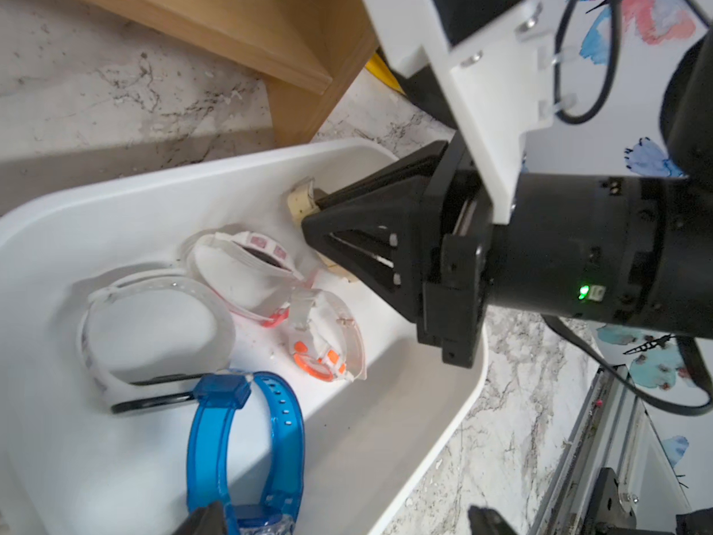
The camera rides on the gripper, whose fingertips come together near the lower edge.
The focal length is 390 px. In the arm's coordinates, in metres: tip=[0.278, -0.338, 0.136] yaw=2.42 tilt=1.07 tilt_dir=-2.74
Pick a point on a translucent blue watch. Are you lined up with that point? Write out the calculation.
Translucent blue watch: pixel (259, 523)
Going straight down, the gripper lands at: (220, 518)
Gap right in the image ≈ 0.020 m
Gap up in the image ≈ -0.003 m
Image right, in the arm's axes = (cos(yaw), sin(yaw)) = (cos(2.42), sin(2.42)) = (-0.751, 0.661)
Image up, in the arm's axes = (-sin(yaw), cos(yaw)) = (-0.661, -0.751)
Move = gap right × image right + gap up × image up = 0.020 × (-0.751, 0.661) + (-0.003) × (-0.661, -0.751) = (-0.013, 0.015) m
Goal = tip + move = (0.278, -0.338) + (-0.013, 0.015) = (0.265, -0.323) m
Distance to move = √((-0.013)² + 0.015²) = 0.01985 m
Lined up (within 0.02 m)? 0.01985 < 0.02, so yes
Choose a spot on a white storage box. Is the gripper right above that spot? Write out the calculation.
White storage box: pixel (82, 473)
Going straight down, the gripper lands at: (220, 518)
Gap right in the image ≈ -0.045 m
Gap up in the image ≈ 0.015 m
Image right, in the arm's axes = (cos(yaw), sin(yaw)) = (cos(2.42), sin(2.42)) = (-0.751, 0.661)
Image up, in the arm's axes = (-sin(yaw), cos(yaw)) = (-0.661, -0.751)
Move = gap right × image right + gap up × image up = -0.045 × (-0.751, 0.661) + 0.015 × (-0.661, -0.751) = (0.024, -0.041) m
Goal = tip + move = (0.278, -0.338) + (0.024, -0.041) = (0.302, -0.379) m
Distance to move = √(0.024² + (-0.041)²) = 0.048 m
Lined up (within 0.02 m)? 0.048 ≥ 0.02, so no
